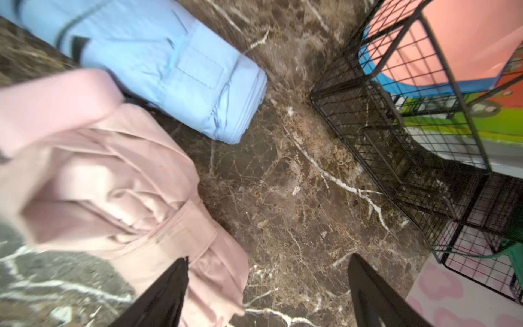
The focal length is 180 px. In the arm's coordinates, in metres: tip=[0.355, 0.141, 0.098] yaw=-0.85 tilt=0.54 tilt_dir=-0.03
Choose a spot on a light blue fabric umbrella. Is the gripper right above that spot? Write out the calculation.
Light blue fabric umbrella: at (166, 58)
Spot straight below the gripper: (231, 214)
Error right in the picture ~ -0.047 m
Error up in the picture ~ 0.107 m
Picture right, in the arm's axes = (cos(yaw), sin(yaw)) = (cos(-0.85), sin(-0.85)) = (0.660, -0.751)
Picture up, in the arm's axes = (-sin(yaw), cos(yaw)) = (0.751, 0.660)
Move = error right * picture right + error up * picture up = -0.047 * (0.660, -0.751) + 0.107 * (0.751, 0.660) = (0.049, 0.106) m
New position = tip + move = (0.355, 0.141) + (0.049, 0.106) = (0.404, 0.247) m
Length of the move = sqrt(0.049**2 + 0.106**2) = 0.117 m
Lined up (within 0.02 m)? 0.117 >= 0.02, so no
